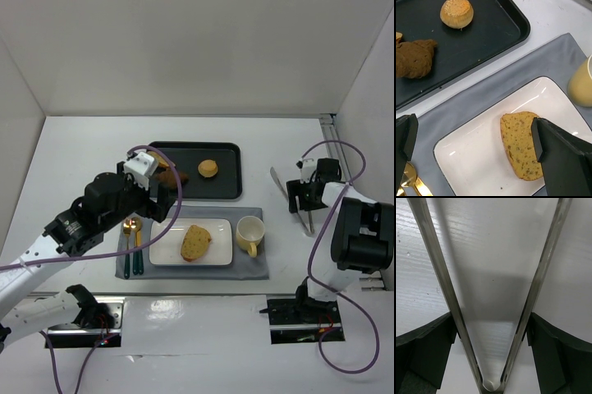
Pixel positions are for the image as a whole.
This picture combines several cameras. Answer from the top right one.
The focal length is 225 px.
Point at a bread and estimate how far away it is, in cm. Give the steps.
Position in the image: (521, 144)
Edge pixels: (518, 112), (523, 179)
Apparent size = √((523 − 518)² + (179 − 112)²) = 67 px
Physical size ≈ 10.8 cm
Depth = focal length × physical size ÷ apparent size = 225 × 10.8 ÷ 67 = 36.3 cm
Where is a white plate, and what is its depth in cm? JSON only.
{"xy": [471, 174], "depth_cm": 36.4}
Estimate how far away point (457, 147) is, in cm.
37.1
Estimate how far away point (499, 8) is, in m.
0.487
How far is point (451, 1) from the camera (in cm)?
43.3
